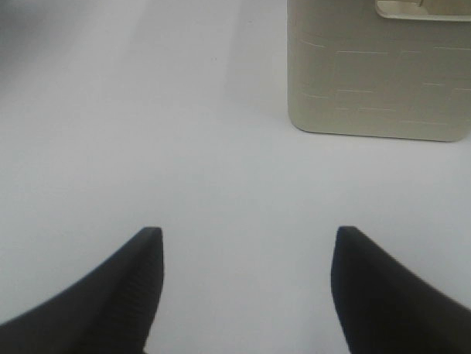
Reaching the beige bin @ <387, 68> means the fingers travel one hundred forty-two millimetres right, fifteen millimetres up and two hundred eighty millimetres forward.
